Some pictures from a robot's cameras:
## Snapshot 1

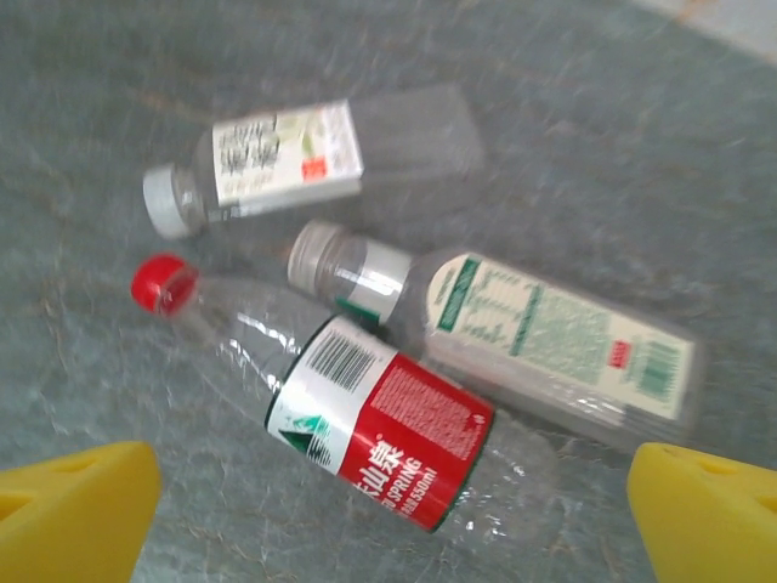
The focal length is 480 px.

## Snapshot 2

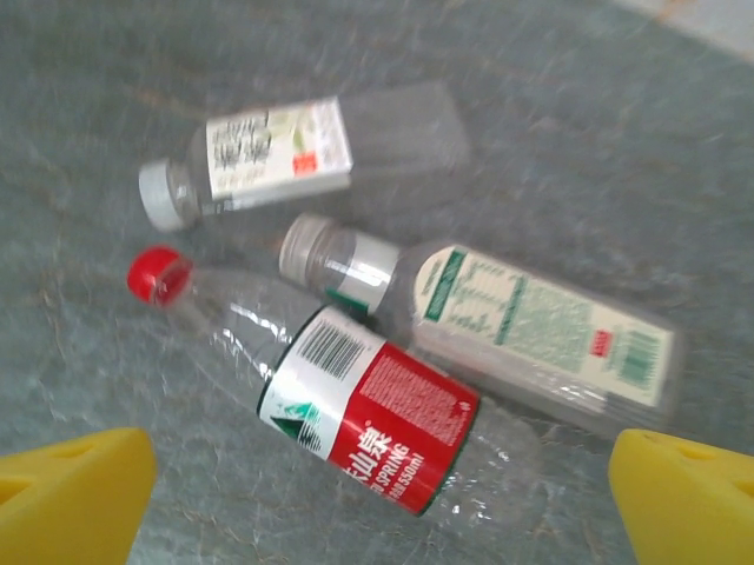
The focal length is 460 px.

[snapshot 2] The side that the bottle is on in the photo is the right.
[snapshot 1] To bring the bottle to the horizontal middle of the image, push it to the left.
